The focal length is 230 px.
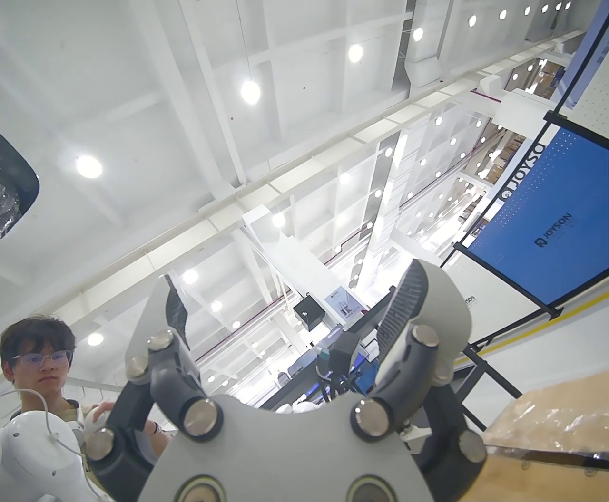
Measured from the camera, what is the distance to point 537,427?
226mm

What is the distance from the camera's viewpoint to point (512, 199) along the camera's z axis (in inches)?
70.61

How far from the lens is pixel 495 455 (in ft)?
0.790

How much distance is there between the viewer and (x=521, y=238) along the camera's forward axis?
1.882 meters

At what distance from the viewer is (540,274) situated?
1.902 m

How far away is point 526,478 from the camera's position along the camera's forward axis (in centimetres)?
18.2

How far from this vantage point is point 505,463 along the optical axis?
0.219 m

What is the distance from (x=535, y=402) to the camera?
26.6cm
